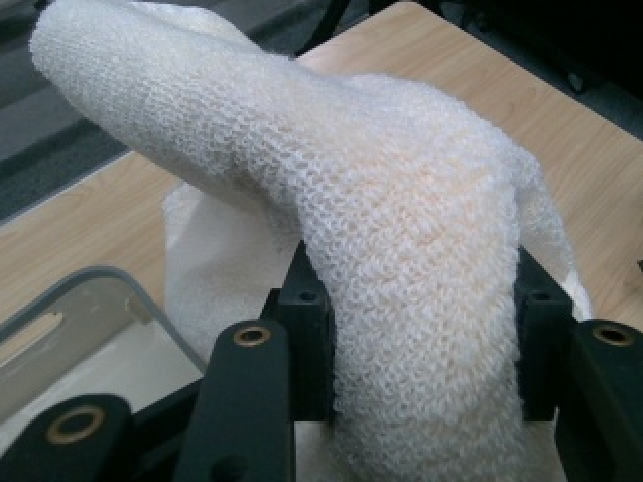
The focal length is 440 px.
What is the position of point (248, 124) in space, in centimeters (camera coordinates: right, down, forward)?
(-1.4, -2.3, 8.8)

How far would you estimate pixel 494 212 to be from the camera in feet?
0.27

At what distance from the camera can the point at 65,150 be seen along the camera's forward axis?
134.4 centimetres

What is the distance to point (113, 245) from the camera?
451 mm

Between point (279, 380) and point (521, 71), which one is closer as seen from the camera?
point (279, 380)

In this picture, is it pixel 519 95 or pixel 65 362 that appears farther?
pixel 519 95

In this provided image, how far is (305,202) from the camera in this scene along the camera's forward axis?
85 mm

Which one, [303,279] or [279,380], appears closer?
[279,380]

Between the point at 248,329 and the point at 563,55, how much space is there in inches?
65.07

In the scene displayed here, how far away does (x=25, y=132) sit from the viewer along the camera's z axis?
4.544 feet

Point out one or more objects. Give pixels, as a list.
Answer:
- clear plastic bin (55, 341)

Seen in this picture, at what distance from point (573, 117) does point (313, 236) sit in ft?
1.75

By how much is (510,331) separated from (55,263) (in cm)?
47.2

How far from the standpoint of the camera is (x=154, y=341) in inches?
15.60

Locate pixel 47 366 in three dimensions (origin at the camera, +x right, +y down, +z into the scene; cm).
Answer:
(-21.7, 10.0, 36.6)

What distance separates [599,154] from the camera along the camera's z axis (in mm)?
469

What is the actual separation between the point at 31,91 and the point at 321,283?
1.73 m

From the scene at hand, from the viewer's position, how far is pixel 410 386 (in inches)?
2.81
